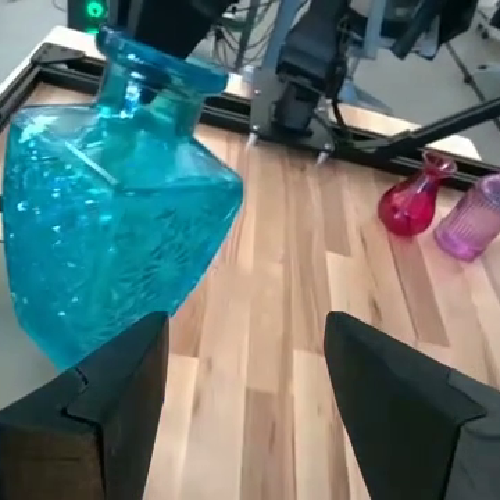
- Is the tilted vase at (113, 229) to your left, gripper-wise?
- yes
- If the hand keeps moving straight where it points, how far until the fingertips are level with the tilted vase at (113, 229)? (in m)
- about 0.031 meters
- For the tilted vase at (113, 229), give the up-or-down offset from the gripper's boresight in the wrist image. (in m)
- 0.016 meters up
